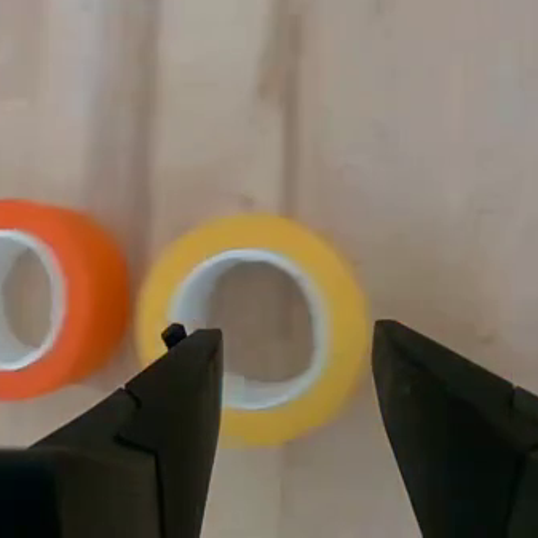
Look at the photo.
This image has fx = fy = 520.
> In a horizontally flipped copy of this photo, which side would the yellow tape roll at column 253, row 329 be on compared with the orange tape roll at column 27, row 297, left or right?
left
> Which side of the frame, right or left, is free of the orange tape roll at column 27, row 297?
right
